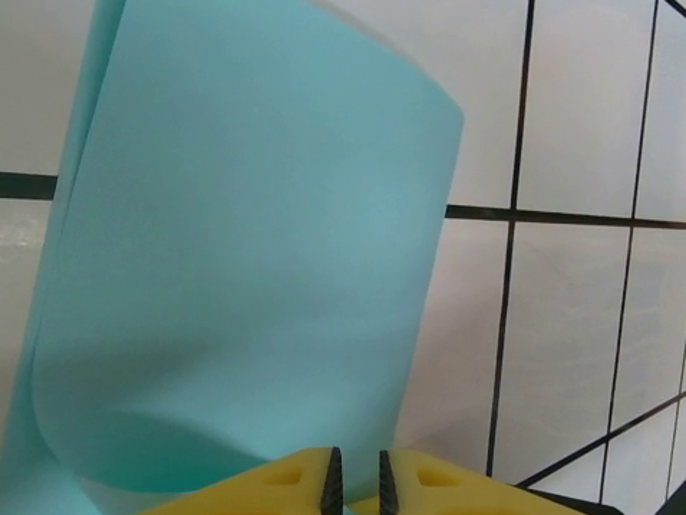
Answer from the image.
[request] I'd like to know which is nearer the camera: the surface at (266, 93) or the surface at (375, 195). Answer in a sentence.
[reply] Of the surface at (266, 93) and the surface at (375, 195), the lower depth value goes to the surface at (266, 93).
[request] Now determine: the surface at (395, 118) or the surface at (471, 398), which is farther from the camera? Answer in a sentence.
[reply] Of the surface at (395, 118) and the surface at (471, 398), the one farther from the camera is the surface at (471, 398).
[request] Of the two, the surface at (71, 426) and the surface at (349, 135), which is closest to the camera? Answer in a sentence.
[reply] Between the surface at (349, 135) and the surface at (71, 426), the nearer to the camera turns out to be the surface at (71, 426).
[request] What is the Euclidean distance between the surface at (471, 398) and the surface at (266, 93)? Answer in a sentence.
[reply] The 3D distance between the surface at (471, 398) and the surface at (266, 93) comes to 116 mm.
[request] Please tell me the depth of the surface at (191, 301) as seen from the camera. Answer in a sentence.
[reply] Looking through the camera, the surface at (191, 301) is about 111 mm away.
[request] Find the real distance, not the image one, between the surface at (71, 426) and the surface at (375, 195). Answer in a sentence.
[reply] The actual distance between the surface at (71, 426) and the surface at (375, 195) is close to 83 mm.
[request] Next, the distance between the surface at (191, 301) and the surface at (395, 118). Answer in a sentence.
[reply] The 3D distance between the surface at (191, 301) and the surface at (395, 118) comes to 69 mm.
